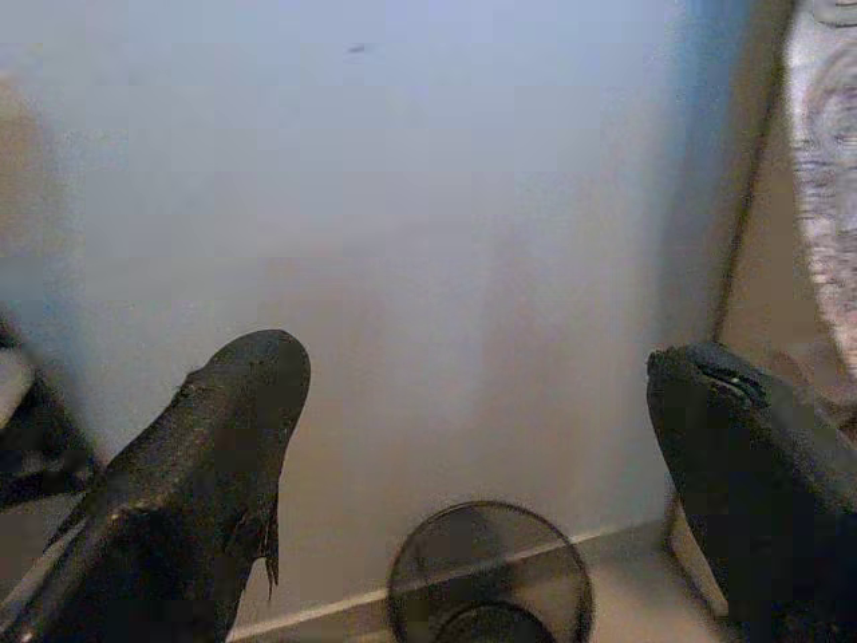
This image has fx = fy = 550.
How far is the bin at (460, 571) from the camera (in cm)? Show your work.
Actual span ≈ 28.3 cm
Endpoints: (390, 571), (587, 571)
Apparent span = 587 - 390 = 197 px
Depth = focal length * actual span / apparent span = 550 * 28.3 / 197 = 79.0 cm
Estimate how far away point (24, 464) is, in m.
0.51
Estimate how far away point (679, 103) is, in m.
0.55
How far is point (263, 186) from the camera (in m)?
0.51
